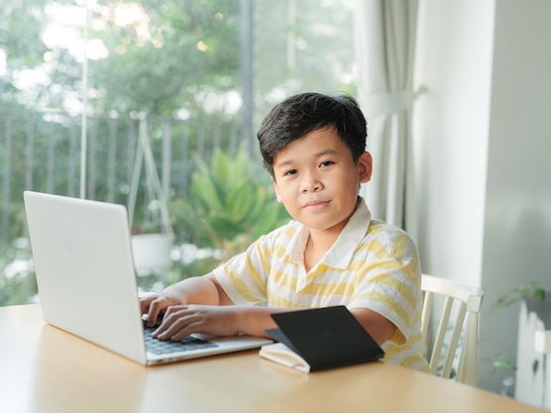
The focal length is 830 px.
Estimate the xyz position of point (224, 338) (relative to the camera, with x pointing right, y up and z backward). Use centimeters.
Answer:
(-8, -22, -136)

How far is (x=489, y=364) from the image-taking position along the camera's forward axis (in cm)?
309

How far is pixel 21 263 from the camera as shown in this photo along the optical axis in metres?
2.88

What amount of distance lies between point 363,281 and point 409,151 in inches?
72.9

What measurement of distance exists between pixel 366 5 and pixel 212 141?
31.5 inches

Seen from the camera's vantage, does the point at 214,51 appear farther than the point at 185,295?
Yes

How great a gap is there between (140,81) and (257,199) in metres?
0.72

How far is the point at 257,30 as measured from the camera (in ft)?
11.2

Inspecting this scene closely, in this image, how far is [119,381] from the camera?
1.14 metres

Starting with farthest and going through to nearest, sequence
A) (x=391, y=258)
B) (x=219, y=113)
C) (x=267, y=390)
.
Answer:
(x=219, y=113), (x=391, y=258), (x=267, y=390)

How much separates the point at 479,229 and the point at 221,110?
1109mm

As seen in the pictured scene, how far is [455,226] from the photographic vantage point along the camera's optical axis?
3142 millimetres

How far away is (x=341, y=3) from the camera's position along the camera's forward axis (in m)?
3.58

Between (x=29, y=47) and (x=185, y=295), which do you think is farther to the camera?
(x=29, y=47)

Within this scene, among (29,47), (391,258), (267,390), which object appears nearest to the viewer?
(267,390)

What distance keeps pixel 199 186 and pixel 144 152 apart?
0.97 ft

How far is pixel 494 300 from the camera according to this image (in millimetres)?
3066

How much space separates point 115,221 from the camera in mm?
1165

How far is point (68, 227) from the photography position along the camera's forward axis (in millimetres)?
1315

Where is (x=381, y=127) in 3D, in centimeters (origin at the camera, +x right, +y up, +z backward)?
(40, 30, -319)

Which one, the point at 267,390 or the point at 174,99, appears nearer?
the point at 267,390

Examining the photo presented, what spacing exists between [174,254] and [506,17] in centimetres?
153

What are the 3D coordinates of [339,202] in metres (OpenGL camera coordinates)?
(0.12, 0.01, -1.53)
